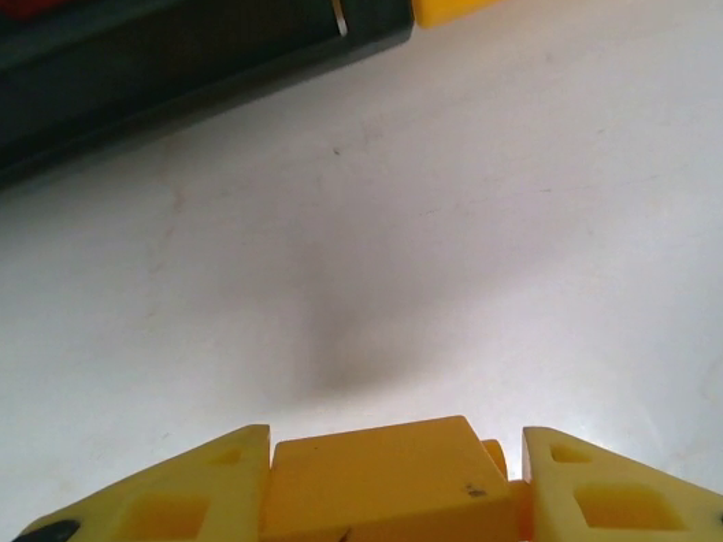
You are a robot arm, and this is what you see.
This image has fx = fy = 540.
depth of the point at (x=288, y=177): 14.7 centimeters
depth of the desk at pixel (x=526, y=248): 15.0 centimeters
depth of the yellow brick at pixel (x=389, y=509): 7.3 centimeters
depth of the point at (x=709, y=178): 15.1 centimeters
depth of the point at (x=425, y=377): 15.2 centimeters
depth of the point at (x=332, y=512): 7.4 centimeters
